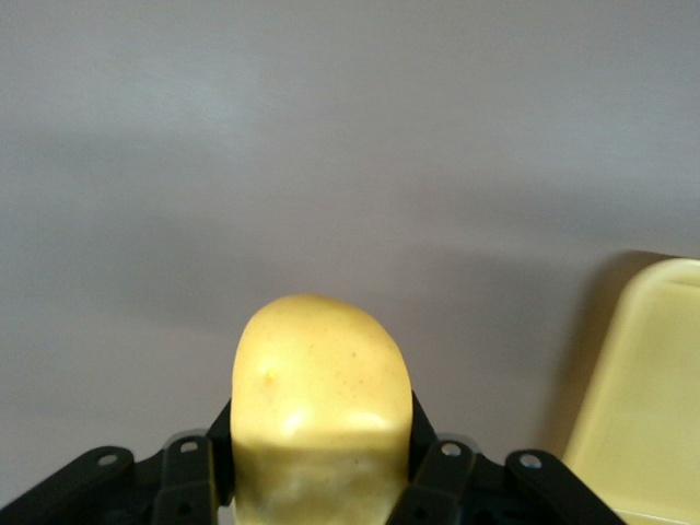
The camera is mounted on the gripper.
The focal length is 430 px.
how far away is the spot at (463, 240) from the camera in this shot
Give it in centimetres. Don't use digits. Thirty-two centimetres
Which of the spot at (368, 131) or the spot at (358, 341) is the shorter distance from the camera? The spot at (358, 341)
Distance of the spot at (468, 308) from the lens in centimetres? Don't use digits. Thirty-four centimetres
